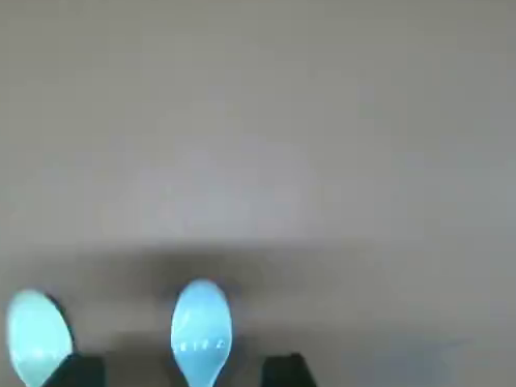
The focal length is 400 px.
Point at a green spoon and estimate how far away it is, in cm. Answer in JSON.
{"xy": [34, 334], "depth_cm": 21.3}
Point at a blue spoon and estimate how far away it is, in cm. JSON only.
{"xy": [199, 343], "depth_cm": 20.6}
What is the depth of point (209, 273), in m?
0.219
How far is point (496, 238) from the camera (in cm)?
22.2
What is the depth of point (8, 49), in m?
0.217
